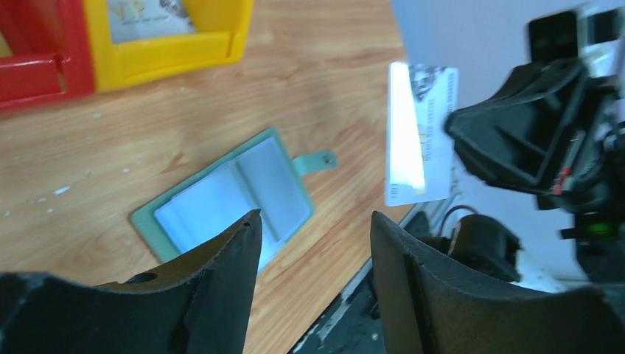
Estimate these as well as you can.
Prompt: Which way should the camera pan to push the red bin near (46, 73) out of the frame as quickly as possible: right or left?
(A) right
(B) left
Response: A

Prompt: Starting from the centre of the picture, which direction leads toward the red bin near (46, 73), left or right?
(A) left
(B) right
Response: A

